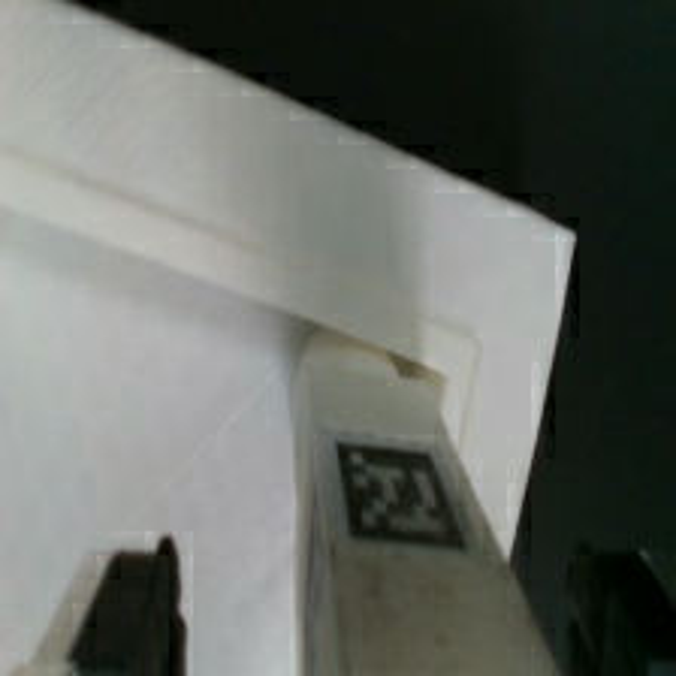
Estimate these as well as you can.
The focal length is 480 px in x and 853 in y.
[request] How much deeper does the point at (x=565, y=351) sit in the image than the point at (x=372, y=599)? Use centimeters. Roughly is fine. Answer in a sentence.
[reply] The depth gap between the point at (x=372, y=599) and the farther point at (x=565, y=351) is 9cm.
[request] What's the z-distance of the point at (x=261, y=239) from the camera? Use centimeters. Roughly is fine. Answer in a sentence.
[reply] Along the camera's viewing axis, the point at (x=261, y=239) is 11cm out.
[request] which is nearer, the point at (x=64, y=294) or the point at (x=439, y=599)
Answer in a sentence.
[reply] From the camera's viewpoint, the closer of the point at (x=64, y=294) and the point at (x=439, y=599) is the point at (x=439, y=599).
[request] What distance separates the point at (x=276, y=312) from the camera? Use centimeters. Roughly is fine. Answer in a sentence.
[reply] The z-distance from the camera to the point at (x=276, y=312) is 14cm.
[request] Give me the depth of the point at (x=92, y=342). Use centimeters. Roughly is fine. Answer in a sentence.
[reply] The point at (x=92, y=342) is at a depth of 14cm.
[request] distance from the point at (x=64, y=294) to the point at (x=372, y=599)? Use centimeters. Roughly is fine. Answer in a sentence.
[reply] The actual distance between the point at (x=64, y=294) and the point at (x=372, y=599) is close to 11cm.
